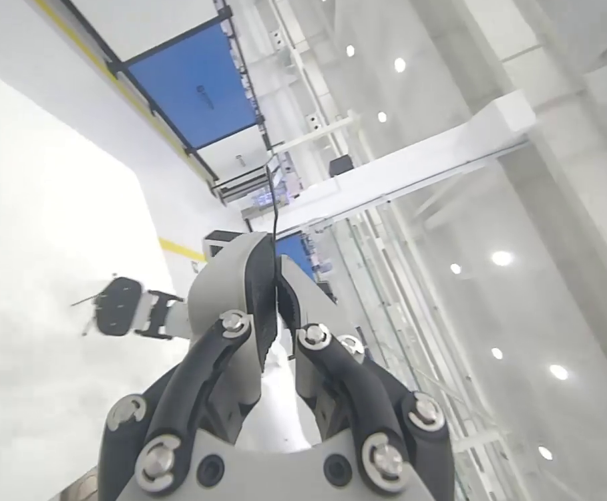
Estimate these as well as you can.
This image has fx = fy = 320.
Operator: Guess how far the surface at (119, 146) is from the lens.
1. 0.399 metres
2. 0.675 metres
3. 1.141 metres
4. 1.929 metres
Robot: 4. 1.929 metres
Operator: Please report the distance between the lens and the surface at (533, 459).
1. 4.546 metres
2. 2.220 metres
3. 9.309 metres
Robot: 1. 4.546 metres
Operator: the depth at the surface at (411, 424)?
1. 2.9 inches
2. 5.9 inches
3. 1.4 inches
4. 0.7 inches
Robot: 1. 2.9 inches
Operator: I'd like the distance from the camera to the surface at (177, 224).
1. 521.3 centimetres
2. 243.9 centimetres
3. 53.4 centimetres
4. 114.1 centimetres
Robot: 2. 243.9 centimetres
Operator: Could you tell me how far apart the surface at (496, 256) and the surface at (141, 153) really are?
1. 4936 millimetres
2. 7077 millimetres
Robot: 1. 4936 millimetres
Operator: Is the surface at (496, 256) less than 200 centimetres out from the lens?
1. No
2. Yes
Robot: 1. No
